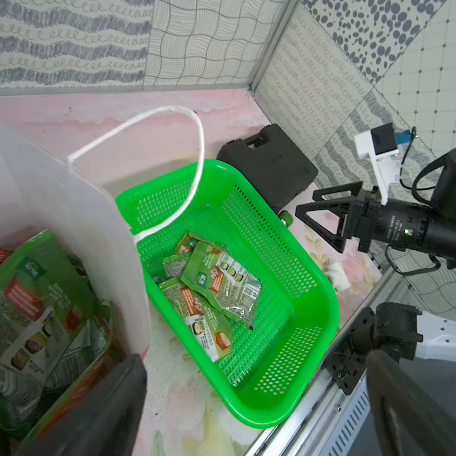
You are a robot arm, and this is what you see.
required lateral move for the large green packet seen at (3, 344): left
side offset from the gripper to the basket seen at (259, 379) (millimeters): right: 6
jaw tips to the basket forward along the tool axis (millimeters): 206
up/down move to align with the basket (tool frame) (millimeters): down: 321
the large green packet seen at (3, 344) depth along approach from fingertips (millimeters): 104
